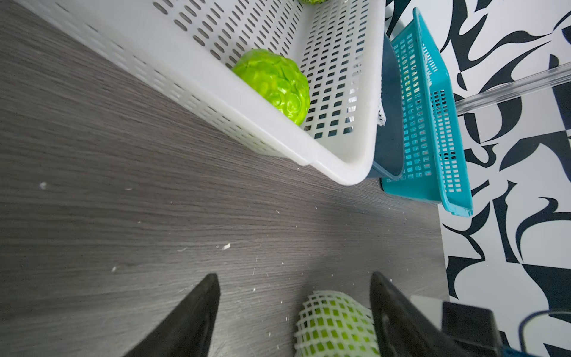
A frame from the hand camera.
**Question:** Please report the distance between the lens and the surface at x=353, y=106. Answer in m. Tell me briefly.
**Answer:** The distance from the camera to the surface at x=353, y=106 is 0.176m.

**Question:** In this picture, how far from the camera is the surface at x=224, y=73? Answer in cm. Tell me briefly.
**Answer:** Looking through the camera, the surface at x=224, y=73 is about 7.7cm away.

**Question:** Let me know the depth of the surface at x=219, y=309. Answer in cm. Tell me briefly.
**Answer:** Along the camera's viewing axis, the surface at x=219, y=309 is 15.9cm out.

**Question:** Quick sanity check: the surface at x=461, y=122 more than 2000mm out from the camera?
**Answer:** Nope.

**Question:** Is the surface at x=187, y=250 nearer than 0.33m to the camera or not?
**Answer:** Yep.

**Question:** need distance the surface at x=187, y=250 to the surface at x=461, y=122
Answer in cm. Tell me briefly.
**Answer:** The Euclidean distance from the surface at x=187, y=250 to the surface at x=461, y=122 measures 91.1cm.

